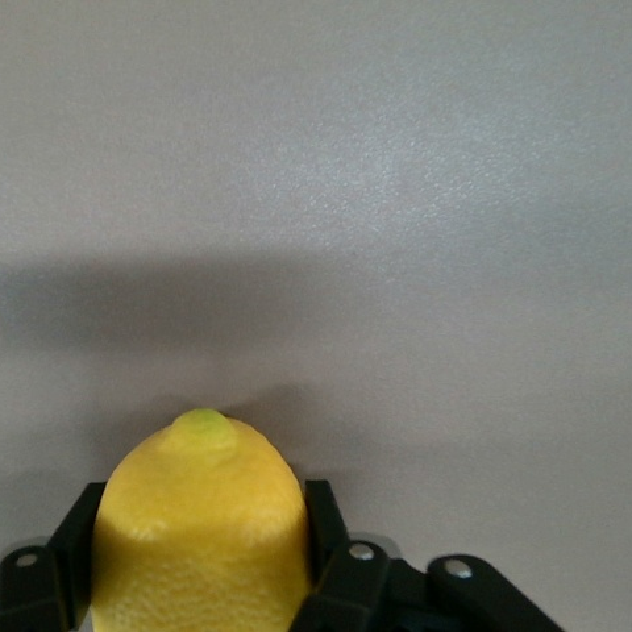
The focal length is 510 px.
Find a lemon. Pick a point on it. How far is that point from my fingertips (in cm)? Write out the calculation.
Where the fingertips would meet: at (208, 503), depth ≈ 16.4 cm
Lemon: at (202, 540), depth ≈ 11.8 cm
Ahead = object depth - fingertip depth = 11.8 - 16.4 = -4.6 cm
Right of the fingertips ≈ 0.2 cm
Down from the fingertips ≈ -0.8 cm
Straight-line distance = √(ahead² + right² + down²) = √((-4.6)² + 0.2² + (-0.8)²) = 4.7 cm
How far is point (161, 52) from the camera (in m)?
0.15
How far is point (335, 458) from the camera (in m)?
0.17
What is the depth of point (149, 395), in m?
0.17
